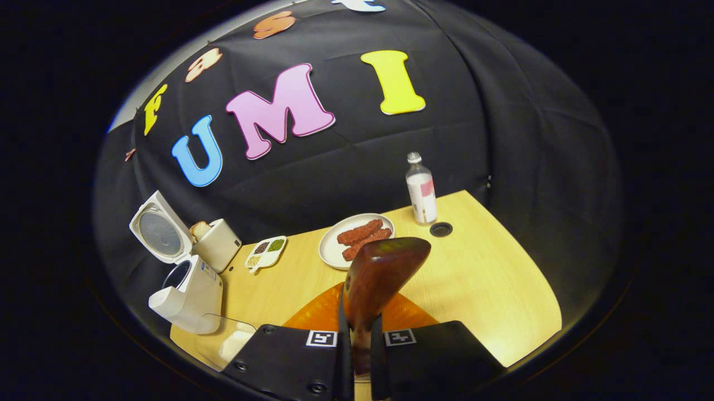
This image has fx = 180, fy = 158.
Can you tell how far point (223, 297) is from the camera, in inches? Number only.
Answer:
14.2
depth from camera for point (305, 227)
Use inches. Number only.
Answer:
27.4
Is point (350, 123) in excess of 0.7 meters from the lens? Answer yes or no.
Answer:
no
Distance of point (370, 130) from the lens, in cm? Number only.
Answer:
52.9
